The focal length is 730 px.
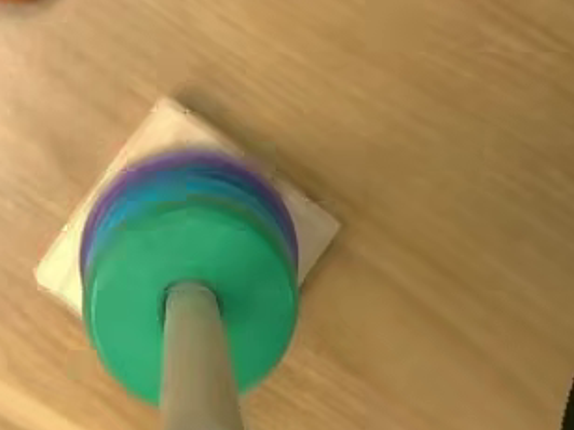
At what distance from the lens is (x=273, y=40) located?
285 millimetres

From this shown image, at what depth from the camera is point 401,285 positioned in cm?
30.8

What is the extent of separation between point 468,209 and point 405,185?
0.096 ft

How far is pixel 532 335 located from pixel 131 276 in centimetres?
19.9

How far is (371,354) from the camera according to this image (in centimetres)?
31.0

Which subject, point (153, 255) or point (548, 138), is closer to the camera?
point (153, 255)

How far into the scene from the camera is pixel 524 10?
0.983ft

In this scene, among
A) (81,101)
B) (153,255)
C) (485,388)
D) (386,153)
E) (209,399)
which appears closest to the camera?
(209,399)

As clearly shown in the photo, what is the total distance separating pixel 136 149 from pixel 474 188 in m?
0.140

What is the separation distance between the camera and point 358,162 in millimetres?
298

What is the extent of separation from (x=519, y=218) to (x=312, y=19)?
0.121 metres

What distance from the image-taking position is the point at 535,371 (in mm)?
323

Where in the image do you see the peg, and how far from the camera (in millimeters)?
(196, 365), 139 millimeters

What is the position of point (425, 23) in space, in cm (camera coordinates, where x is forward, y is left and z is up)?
(29.4, -5.6, 7.9)

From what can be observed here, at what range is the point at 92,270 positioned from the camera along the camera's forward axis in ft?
0.647

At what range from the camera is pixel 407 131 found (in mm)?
299

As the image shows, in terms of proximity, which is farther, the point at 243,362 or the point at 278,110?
the point at 278,110

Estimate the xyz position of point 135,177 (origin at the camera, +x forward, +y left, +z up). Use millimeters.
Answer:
(241, 51, 13)

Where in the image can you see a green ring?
[129, 291]
